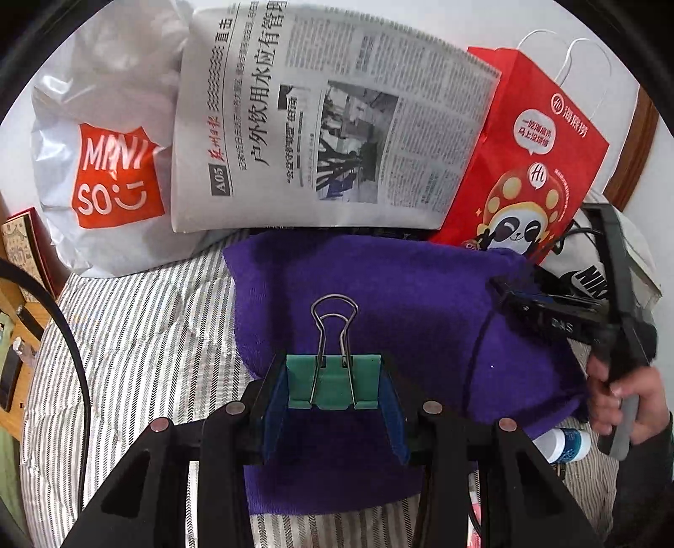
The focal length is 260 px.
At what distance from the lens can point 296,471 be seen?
0.123 meters

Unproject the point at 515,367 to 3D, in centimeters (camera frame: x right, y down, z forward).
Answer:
(18.9, 7.6, 20.9)

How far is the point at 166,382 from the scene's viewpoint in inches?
6.04

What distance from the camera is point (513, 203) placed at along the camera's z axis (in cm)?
23.7

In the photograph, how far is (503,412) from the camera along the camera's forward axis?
0.175 meters

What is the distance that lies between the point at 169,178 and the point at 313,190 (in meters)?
0.108

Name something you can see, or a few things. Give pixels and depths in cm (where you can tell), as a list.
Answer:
- folded newspaper [328, 131]: 17.4 cm
- red panda paper bag [527, 169]: 20.5 cm
- purple towel [401, 290]: 24.6 cm
- green binder clip [331, 382]: 10.7 cm
- MINISO plastic bag [104, 160]
- wooden bedside shelf [16, 296]

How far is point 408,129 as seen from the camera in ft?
0.607

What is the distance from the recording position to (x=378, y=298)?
23.4 cm

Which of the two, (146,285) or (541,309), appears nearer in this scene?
(541,309)

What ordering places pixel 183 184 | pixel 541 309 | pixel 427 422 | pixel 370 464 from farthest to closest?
pixel 541 309, pixel 370 464, pixel 183 184, pixel 427 422

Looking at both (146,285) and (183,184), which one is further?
(146,285)

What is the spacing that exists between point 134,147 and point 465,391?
0.983 feet

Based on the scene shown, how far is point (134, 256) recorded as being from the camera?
0.180 m

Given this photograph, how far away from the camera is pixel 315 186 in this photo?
7.47 inches

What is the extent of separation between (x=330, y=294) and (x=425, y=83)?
0.674 ft

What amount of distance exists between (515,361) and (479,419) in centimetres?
8.9

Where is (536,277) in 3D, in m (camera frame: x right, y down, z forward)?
(0.316, -0.024, 0.309)
